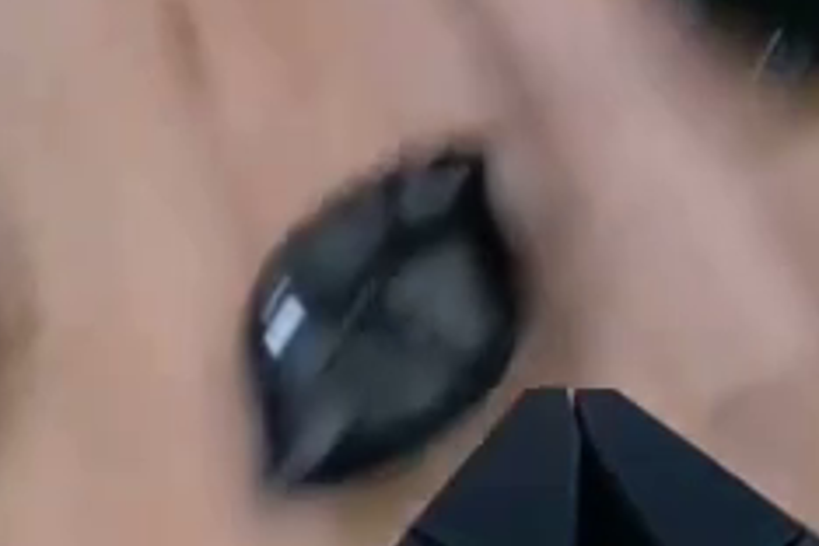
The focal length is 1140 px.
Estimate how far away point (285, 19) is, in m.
0.409
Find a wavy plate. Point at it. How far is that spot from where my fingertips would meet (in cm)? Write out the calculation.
Where the fingertips would meet: at (587, 433), depth ≈ 10.9 cm
Wavy plate: at (379, 316), depth ≈ 30.1 cm
Forward = object depth − fingertip depth = 30.1 − 10.9 = 19.2 cm
Right of the fingertips ≈ -3.6 cm
Down from the fingertips ≈ 0.2 cm
Distance = √(forward² + right² + down²) = √(19.2² + (-3.6)² + 0.2²) = 19.5 cm
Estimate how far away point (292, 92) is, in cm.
39.2
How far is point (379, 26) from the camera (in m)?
0.383
